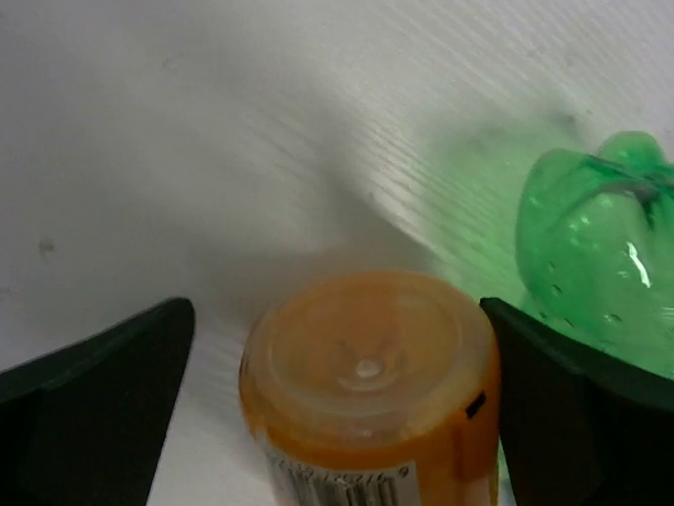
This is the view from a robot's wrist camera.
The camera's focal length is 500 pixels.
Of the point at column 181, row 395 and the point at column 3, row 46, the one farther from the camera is the point at column 181, row 395.
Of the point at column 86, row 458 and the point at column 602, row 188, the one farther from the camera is the point at column 602, row 188.
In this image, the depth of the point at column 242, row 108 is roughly 14 centimeters.
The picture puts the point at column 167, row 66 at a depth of 13 centimeters.
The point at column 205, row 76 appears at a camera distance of 14 centimeters.
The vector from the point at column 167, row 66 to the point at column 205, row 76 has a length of 1 centimeter.
